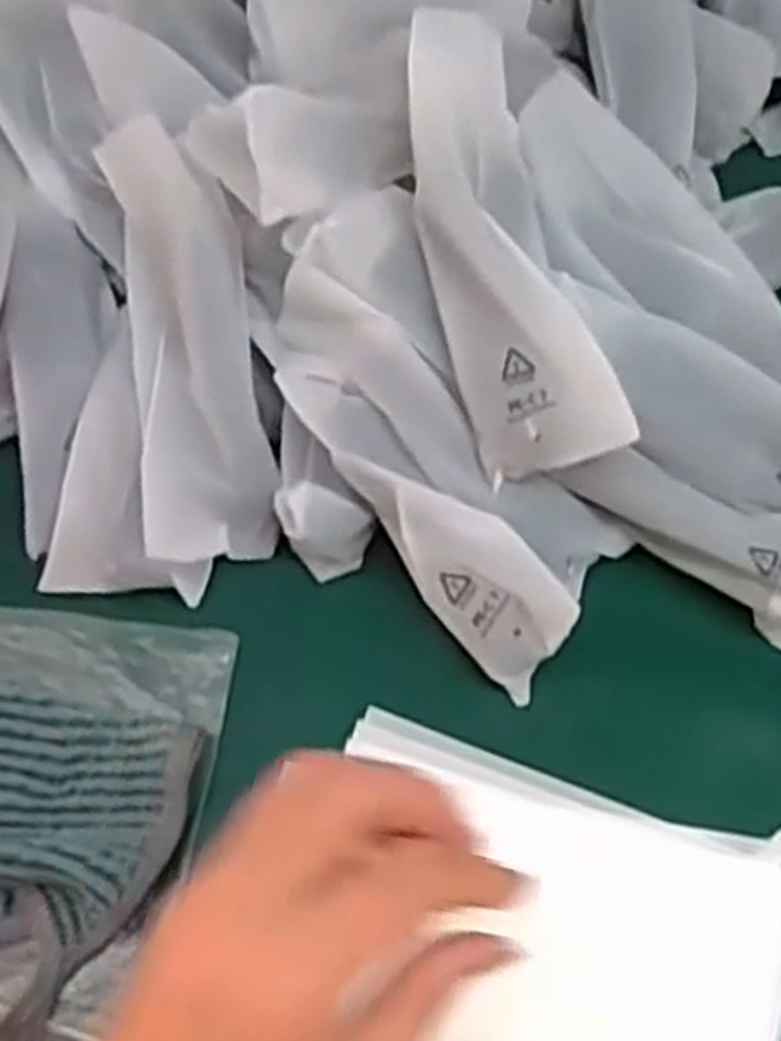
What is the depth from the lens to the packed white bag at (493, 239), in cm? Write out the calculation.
Opposite edges: (418, 10), (580, 464)
Actual size across the view ≈ 16.4 cm
Size in the image = √((580 − 418)² + (464 − 10)²) = 482 px
Focal length ≈ 1150 px
Depth = focal length × actual size ÷ size in the image = 1150 × 16.4 ÷ 482 = 39.1 cm
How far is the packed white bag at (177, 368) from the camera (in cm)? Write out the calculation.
Opposite edges: (151, 115), (205, 561)
Actual size across the view ≈ 16.0 cm
Size in the image = √((205 − 151)² + (561 − 115)²) = 449 px
Depth = focal length × actual size ÷ size in the image = 1150 × 16.0 ÷ 449 = 41.0 cm
